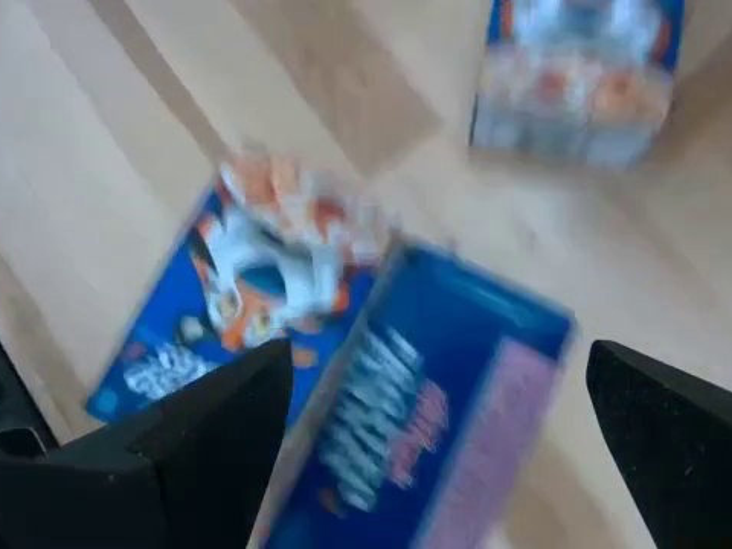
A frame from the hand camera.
Approach-axis distance from fingertips to the small blue cardboard cereal box near (580,58), please. Roughly is fine. Reply in plain English.
Answer: Ignoring sideways offset, the small blue cardboard cereal box near (580,58) is ahead of the fingertips along the tool axis by 11 cm.
How far must the end effector travel sideways and vertically to aim directly at the small blue cardboard cereal box near (580,58)? Roughly is fine. Reply in plain English.
Answer: To aim the arm at the small blue cardboard cereal box near (580,58), jog it 6 cm to the right and 7 cm up.
